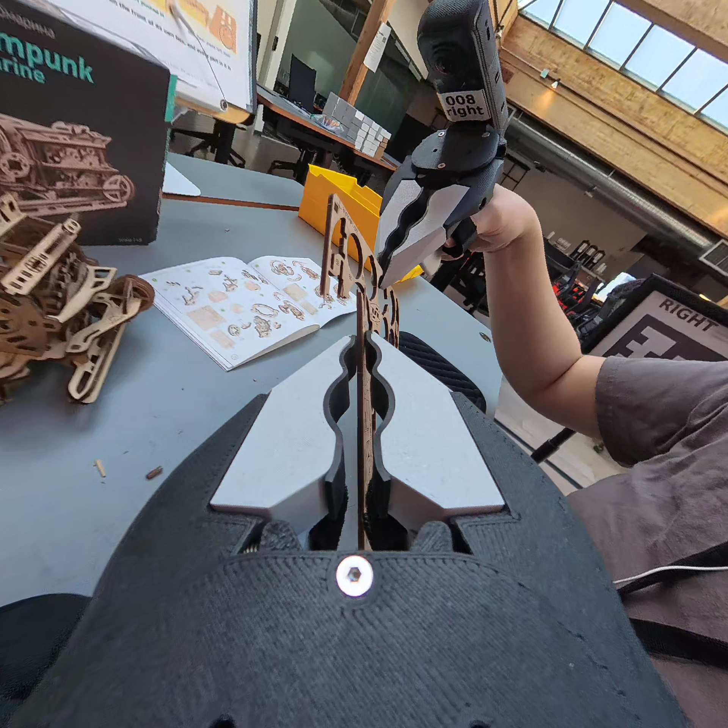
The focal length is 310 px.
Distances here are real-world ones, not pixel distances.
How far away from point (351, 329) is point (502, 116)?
28.4cm

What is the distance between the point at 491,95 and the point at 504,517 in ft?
0.960

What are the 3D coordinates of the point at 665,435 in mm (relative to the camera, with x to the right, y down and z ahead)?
(305, 73, 309)

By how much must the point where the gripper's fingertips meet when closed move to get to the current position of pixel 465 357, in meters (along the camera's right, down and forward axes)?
(0.194, 0.002, 0.432)

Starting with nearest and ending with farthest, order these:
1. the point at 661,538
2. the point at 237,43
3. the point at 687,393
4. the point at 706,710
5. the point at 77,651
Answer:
the point at 77,651
the point at 706,710
the point at 661,538
the point at 687,393
the point at 237,43

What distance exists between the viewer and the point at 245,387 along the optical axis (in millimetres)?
281

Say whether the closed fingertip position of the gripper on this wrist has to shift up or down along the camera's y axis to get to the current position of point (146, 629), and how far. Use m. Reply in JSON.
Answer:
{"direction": "down", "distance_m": 0.053}

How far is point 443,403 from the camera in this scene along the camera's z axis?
0.092 meters

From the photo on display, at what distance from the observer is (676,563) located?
0.215m

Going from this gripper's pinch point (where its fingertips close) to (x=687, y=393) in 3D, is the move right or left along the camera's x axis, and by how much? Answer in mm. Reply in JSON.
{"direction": "right", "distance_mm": 320}

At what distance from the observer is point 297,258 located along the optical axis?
52.3 centimetres

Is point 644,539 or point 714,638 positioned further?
point 644,539

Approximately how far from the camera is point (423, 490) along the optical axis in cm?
6.7

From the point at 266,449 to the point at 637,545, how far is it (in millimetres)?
318

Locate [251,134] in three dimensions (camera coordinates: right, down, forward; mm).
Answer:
(-1739, -3545, 4725)

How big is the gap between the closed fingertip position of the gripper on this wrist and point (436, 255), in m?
0.163

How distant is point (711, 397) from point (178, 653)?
426 mm

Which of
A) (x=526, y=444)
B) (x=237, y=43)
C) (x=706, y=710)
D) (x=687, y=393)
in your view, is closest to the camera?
(x=706, y=710)

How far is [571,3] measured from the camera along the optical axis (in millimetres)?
4707

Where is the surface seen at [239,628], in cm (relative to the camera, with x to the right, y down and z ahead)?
(-1.8, 3.9, 4.5)

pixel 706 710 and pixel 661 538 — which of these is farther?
pixel 661 538

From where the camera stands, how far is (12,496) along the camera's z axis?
0.519 ft

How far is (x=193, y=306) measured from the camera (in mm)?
313

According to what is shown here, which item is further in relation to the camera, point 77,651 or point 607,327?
point 607,327

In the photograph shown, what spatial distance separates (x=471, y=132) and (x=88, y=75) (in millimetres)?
298

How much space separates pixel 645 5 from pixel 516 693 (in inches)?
188.50

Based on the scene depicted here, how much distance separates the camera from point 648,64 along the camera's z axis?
15.646 ft
